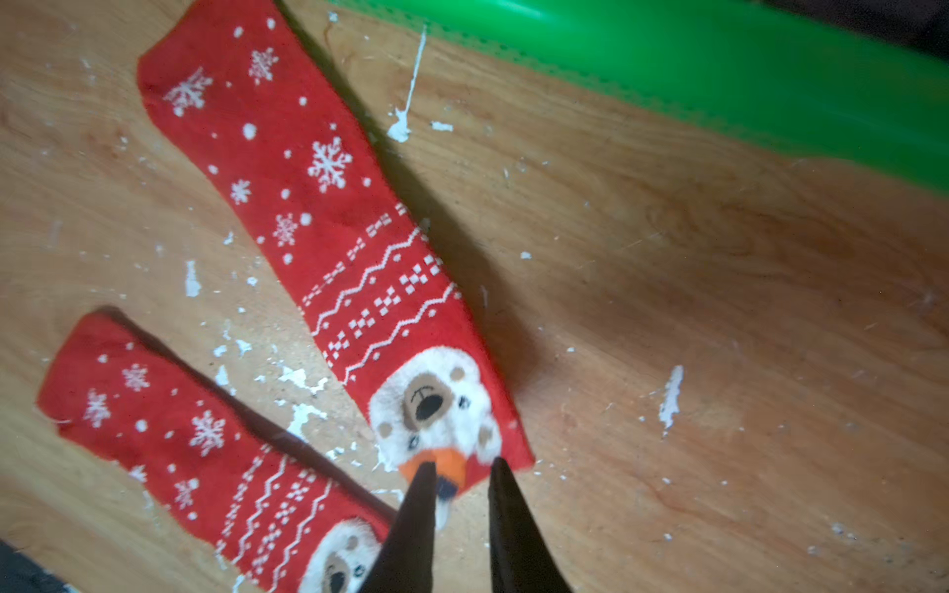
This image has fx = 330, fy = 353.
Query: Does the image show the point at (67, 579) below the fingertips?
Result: Yes.
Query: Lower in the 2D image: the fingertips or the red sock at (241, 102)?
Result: In the 2D image, the fingertips appear lower than the red sock at (241, 102).
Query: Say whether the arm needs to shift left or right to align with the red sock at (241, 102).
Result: left
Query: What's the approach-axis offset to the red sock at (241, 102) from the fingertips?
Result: The red sock at (241, 102): 12 centimetres.
